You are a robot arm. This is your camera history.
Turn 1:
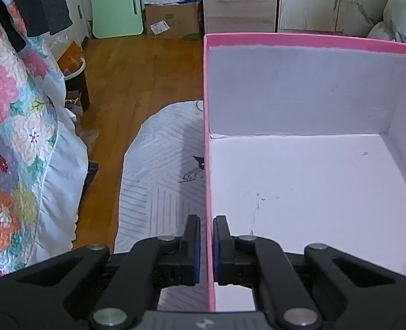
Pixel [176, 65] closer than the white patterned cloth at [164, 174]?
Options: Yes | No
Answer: No
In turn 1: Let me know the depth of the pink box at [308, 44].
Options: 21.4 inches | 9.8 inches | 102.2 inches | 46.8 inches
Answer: 9.8 inches
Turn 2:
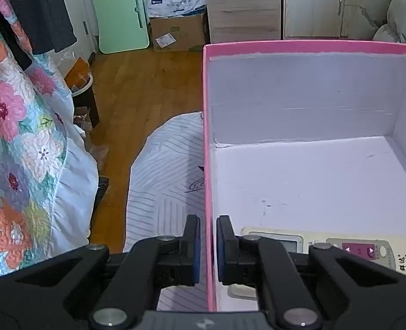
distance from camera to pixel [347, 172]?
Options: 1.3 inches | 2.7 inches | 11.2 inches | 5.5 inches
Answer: 11.2 inches
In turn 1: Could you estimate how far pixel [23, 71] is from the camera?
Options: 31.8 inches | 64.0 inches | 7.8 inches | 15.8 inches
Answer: 31.8 inches
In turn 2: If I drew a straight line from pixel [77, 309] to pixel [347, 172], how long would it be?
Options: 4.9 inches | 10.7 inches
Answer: 10.7 inches
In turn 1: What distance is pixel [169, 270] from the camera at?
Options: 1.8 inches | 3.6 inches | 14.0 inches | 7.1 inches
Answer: 3.6 inches
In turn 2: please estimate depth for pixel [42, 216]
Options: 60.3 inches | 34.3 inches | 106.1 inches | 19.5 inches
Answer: 34.3 inches
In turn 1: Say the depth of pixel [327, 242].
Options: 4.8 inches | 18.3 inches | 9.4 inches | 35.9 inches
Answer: 9.4 inches
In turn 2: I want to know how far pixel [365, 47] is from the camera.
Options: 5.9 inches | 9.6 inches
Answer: 9.6 inches
